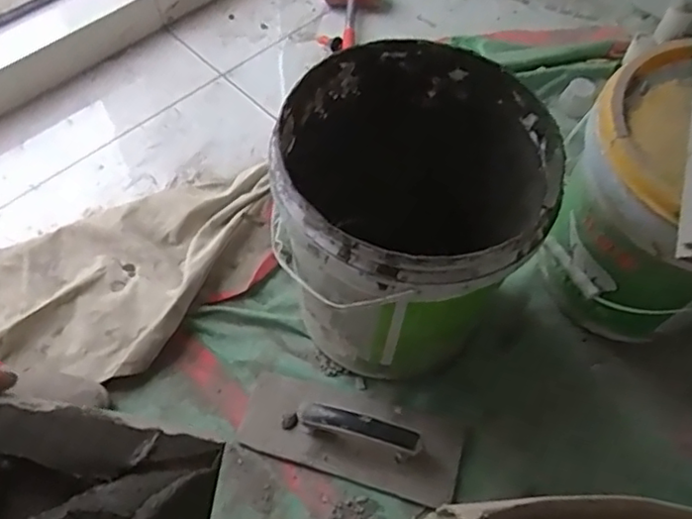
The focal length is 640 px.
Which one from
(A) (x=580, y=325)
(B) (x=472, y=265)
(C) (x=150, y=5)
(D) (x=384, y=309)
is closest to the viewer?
(B) (x=472, y=265)

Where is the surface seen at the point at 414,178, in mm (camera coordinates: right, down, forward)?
(99, -117, 927)

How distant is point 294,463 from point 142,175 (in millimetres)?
573

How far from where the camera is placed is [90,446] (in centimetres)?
37.6

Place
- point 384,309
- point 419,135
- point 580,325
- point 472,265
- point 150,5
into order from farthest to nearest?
point 150,5 → point 580,325 → point 419,135 → point 384,309 → point 472,265

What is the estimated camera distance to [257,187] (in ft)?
3.542

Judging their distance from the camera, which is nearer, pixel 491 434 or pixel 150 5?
pixel 491 434

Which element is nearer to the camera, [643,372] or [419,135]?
[419,135]

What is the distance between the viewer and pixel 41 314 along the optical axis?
3.161 feet

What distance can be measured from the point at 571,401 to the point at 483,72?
1.498 feet

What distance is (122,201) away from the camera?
3.588 feet

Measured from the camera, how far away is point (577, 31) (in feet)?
4.642

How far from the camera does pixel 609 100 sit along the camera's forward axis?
0.902 metres

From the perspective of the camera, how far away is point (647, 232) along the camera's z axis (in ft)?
2.422

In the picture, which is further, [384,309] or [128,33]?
[128,33]

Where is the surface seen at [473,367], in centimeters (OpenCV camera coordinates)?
(18.7, 15.9, 94.0)

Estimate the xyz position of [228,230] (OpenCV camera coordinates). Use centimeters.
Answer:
(-19.2, -4.8, 104.5)

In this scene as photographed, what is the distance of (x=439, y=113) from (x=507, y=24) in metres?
0.894

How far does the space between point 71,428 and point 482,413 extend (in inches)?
25.57

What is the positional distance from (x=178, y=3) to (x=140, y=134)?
0.328m

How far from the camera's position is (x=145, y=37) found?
130.6cm

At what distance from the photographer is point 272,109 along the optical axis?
1.235 metres

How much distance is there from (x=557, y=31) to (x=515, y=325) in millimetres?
828
